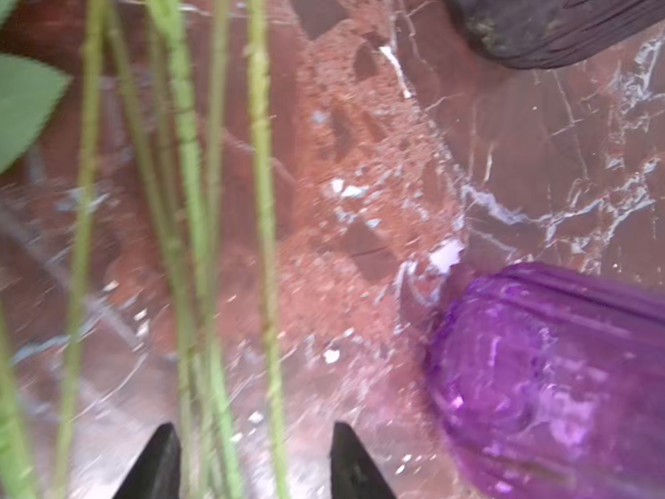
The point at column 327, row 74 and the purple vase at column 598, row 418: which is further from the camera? The point at column 327, row 74, I'd say.
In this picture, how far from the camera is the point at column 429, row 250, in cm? Around 22.6 cm.
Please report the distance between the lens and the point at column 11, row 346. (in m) Around 0.134 m.
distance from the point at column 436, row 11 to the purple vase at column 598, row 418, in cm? The distance is about 17.9 cm.
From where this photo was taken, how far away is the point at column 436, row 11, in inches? That's 8.7 in.
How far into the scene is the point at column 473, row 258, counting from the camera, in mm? 242 mm.
